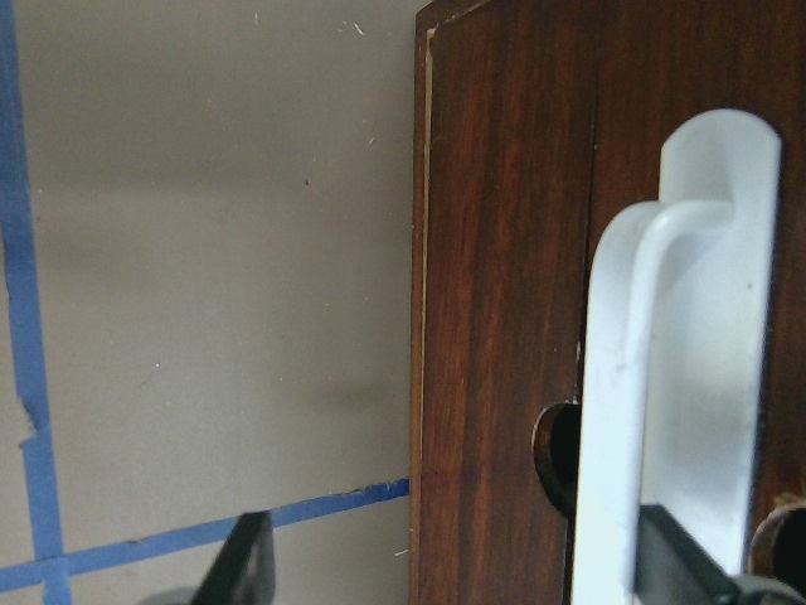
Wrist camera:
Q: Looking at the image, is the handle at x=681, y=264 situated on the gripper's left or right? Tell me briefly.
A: With respect to the fingers, the handle at x=681, y=264 is located on the right.
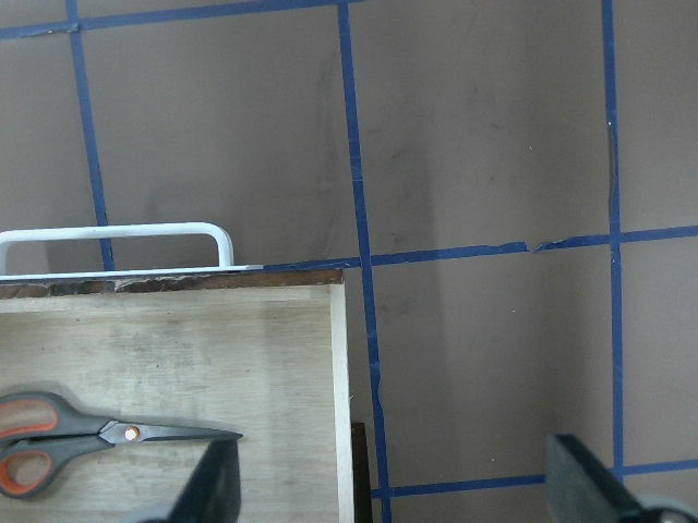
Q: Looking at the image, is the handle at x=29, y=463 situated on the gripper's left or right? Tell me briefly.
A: With respect to the fingers, the handle at x=29, y=463 is located on the left.
